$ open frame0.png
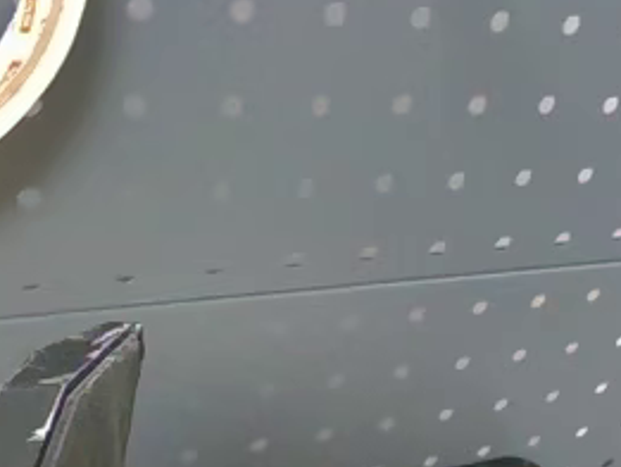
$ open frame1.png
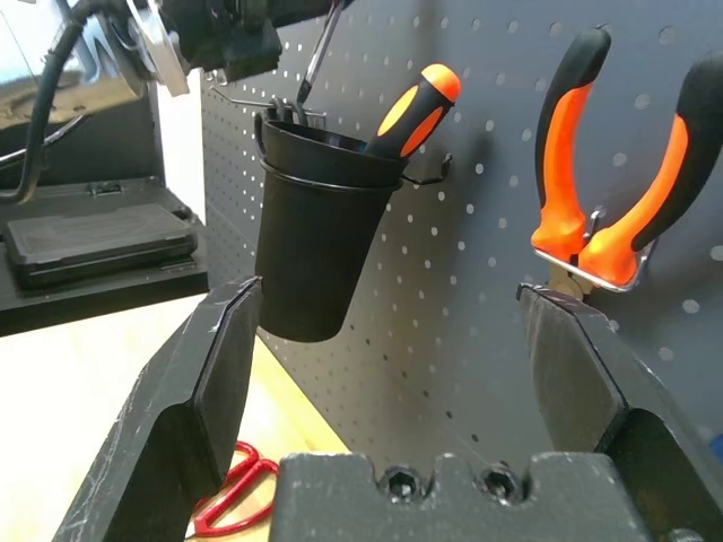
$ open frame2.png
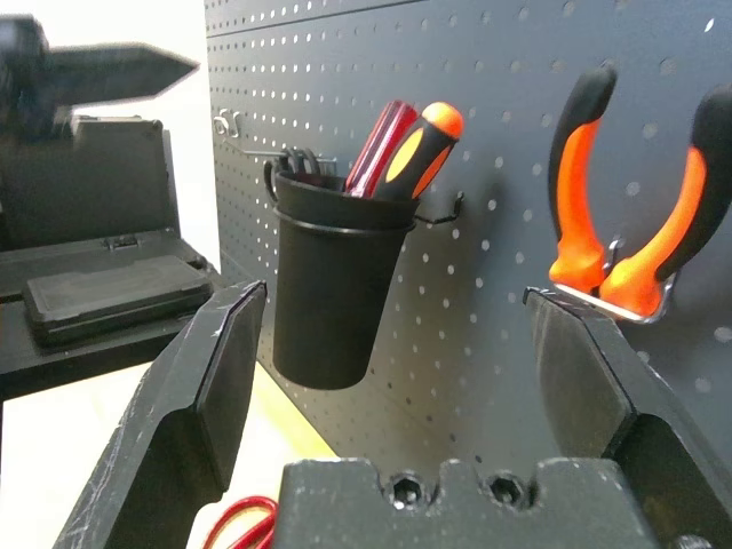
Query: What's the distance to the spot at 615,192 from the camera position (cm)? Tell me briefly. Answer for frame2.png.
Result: I'd say 20.3 centimetres.
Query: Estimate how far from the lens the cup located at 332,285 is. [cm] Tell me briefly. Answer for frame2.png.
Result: Somewhere near 24.3 centimetres.
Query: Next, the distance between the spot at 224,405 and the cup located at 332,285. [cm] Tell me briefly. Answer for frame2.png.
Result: I'd say 15.2 centimetres.
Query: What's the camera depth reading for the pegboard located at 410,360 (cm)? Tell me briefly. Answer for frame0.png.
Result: The depth is 30.2 centimetres.
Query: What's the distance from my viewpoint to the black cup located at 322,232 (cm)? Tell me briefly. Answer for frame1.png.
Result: Estimated at 24.0 centimetres.
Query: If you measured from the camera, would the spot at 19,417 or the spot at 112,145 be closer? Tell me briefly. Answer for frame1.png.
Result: It looks like the spot at 19,417 is nearer.
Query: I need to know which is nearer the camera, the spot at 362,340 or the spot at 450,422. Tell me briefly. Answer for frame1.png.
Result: The closer one is the spot at 450,422.
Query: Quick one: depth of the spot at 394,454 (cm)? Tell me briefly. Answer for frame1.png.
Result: It's roughly 37.9 centimetres from the lens.
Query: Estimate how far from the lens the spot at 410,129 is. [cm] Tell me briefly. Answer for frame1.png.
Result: Somewhere near 22.6 centimetres.
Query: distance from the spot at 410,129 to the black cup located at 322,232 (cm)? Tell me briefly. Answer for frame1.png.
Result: It comes to 7.0 centimetres.
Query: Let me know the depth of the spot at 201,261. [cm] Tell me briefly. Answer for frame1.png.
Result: Somewhere near 98.4 centimetres.
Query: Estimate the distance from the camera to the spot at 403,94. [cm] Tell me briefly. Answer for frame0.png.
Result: Somewhere near 25.3 centimetres.
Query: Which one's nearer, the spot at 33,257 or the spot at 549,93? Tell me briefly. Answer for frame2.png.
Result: The nearer one is the spot at 549,93.
